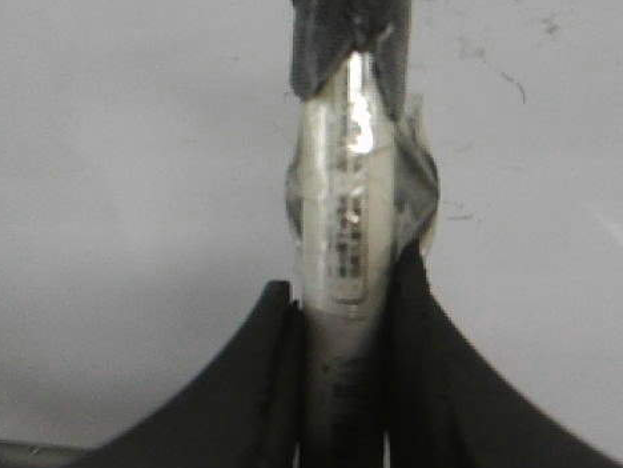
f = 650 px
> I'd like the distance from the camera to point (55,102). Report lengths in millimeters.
249 millimeters
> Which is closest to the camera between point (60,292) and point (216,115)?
Point (216,115)
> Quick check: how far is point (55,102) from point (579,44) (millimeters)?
187 millimeters
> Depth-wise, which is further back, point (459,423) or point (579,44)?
Point (579,44)
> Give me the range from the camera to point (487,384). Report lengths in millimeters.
87 millimeters
